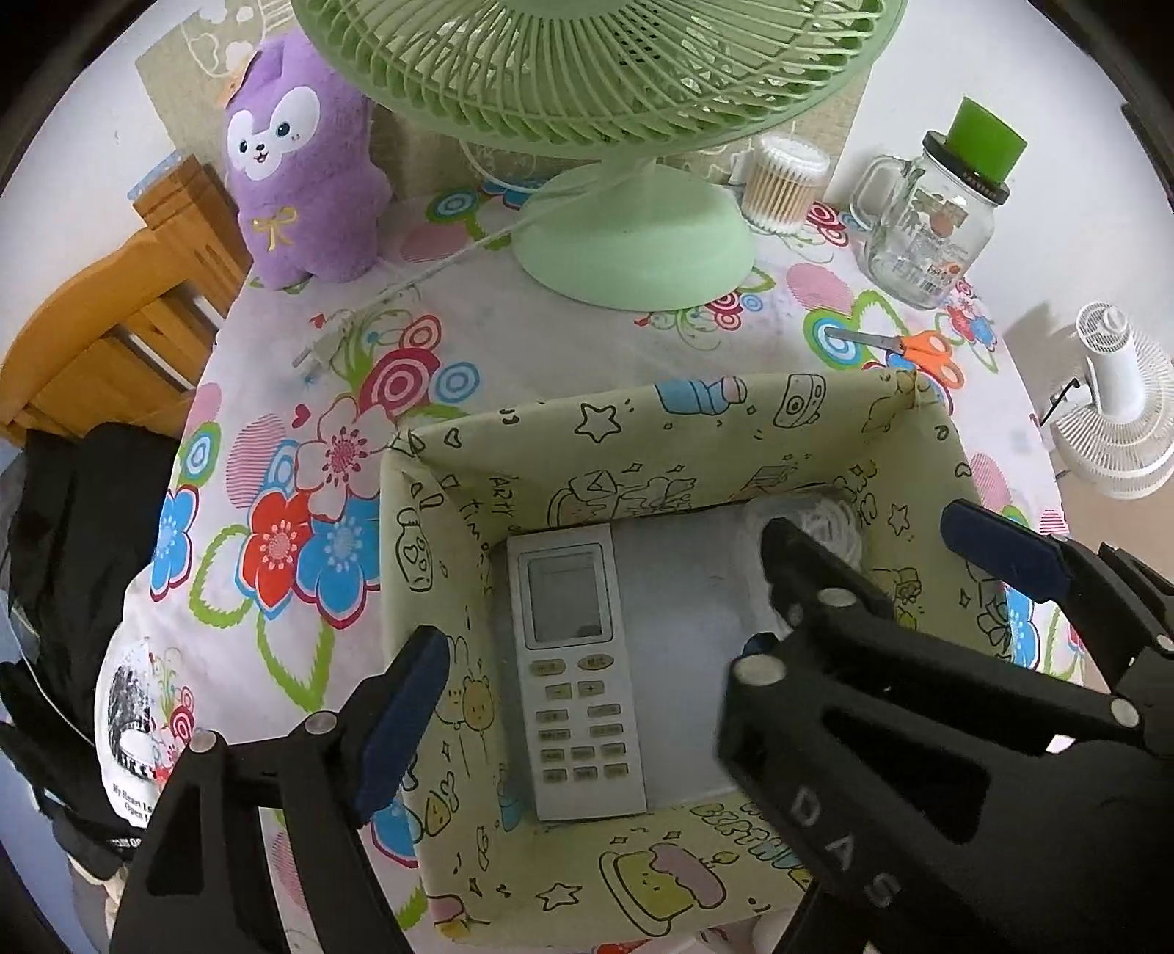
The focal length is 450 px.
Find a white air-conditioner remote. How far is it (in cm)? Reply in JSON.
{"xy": [564, 584], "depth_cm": 18.0}
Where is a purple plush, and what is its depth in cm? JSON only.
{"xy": [307, 187], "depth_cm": 19.7}
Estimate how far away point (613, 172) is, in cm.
22.0
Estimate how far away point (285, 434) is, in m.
0.235
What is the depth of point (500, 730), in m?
0.159
